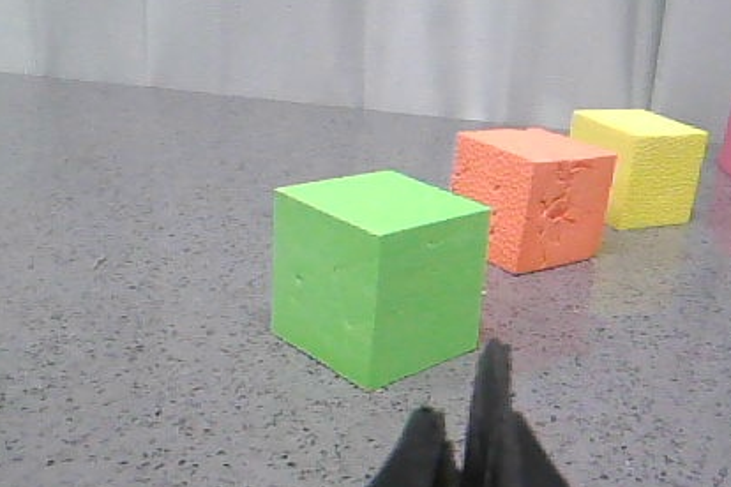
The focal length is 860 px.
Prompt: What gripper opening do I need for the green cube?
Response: About 3.2 inches.

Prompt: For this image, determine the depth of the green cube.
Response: Somewhere near 11.8 inches.

